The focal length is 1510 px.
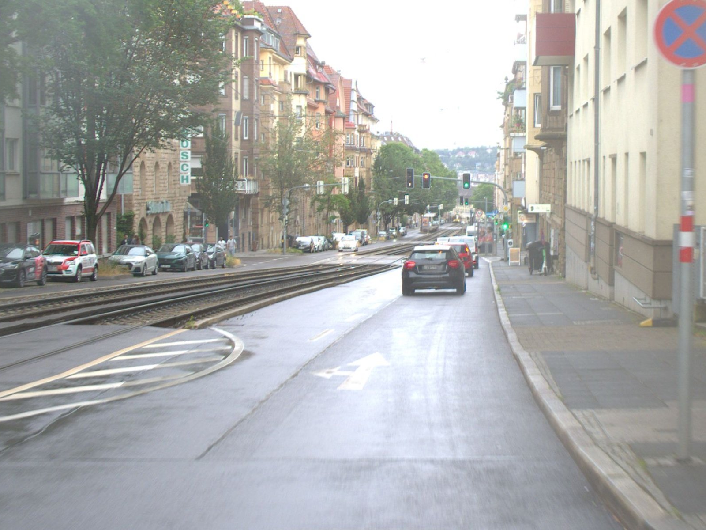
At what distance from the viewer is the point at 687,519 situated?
23.5ft

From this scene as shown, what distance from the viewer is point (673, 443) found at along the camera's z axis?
9.49 m

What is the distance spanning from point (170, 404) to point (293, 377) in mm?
2759

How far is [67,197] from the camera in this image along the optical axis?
70166mm

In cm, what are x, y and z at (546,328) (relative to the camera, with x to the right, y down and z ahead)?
(285, 93, 2226)

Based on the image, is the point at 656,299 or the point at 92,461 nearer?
the point at 92,461

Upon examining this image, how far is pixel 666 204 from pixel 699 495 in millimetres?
16367

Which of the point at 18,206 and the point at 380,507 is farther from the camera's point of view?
the point at 18,206

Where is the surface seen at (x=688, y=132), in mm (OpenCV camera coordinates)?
(5185, -2034, 23367)

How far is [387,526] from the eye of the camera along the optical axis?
25.2 ft

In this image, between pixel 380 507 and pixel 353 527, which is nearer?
pixel 353 527

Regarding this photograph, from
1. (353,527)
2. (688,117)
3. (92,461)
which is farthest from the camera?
(688,117)

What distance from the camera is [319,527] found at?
7.64 meters

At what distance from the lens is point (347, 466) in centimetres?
948

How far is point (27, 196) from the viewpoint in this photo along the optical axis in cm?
6438

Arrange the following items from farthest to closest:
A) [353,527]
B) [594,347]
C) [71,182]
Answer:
[71,182], [594,347], [353,527]

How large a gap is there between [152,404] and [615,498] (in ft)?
19.4

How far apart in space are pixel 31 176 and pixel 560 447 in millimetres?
57095

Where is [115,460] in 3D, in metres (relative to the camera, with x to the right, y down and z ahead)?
(-1.55, 1.26, 9.84)

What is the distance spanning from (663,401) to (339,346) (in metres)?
8.29

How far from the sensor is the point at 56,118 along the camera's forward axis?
58.9m

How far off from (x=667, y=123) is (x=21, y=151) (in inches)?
1761

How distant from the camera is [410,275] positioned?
42.3 metres
